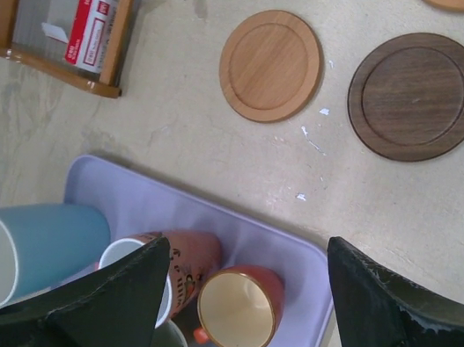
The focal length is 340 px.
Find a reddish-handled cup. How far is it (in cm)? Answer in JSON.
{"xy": [241, 298], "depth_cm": 29.6}
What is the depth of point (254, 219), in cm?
29.4
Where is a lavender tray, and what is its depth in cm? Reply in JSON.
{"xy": [137, 204], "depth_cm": 34.9}
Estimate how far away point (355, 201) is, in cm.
26.7
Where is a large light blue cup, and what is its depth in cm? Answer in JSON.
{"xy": [34, 245], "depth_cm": 28.1}
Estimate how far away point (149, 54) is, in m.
0.332
